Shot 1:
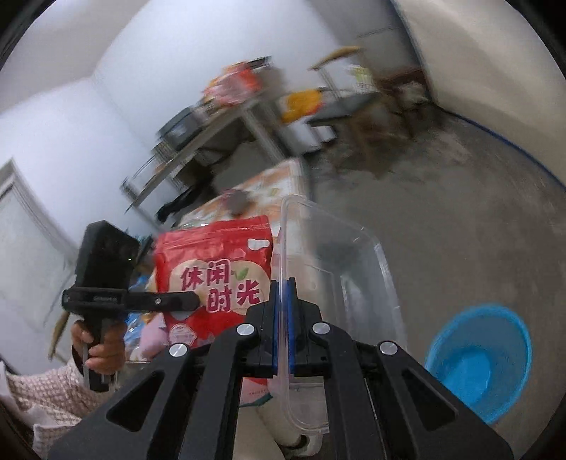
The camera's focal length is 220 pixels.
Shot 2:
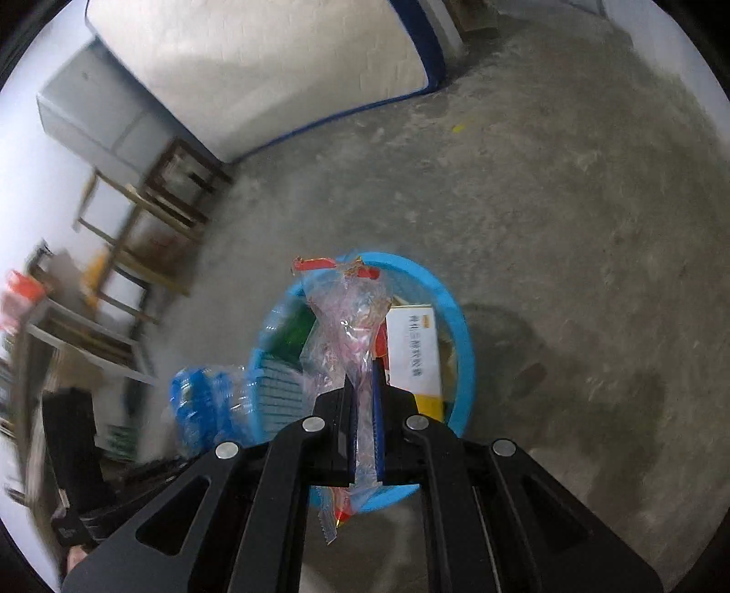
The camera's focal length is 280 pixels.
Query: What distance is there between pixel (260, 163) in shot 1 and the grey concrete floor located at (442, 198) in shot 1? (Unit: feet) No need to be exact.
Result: 4ft
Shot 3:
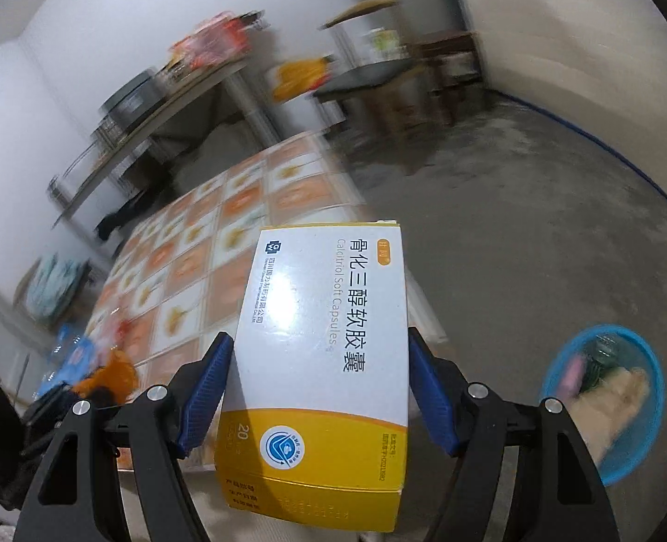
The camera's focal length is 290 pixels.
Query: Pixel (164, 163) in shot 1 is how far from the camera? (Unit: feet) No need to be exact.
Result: 4ft
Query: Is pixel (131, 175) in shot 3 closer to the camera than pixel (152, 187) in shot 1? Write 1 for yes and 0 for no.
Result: 0
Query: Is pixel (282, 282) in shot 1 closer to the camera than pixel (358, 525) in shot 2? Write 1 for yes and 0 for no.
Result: 1
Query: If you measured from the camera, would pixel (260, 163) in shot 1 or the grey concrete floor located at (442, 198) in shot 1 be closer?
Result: the grey concrete floor located at (442, 198) in shot 1
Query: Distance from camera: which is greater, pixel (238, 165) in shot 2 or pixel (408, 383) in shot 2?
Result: pixel (238, 165) in shot 2
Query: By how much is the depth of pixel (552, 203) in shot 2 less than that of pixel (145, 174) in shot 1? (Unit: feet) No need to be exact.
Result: 3ft
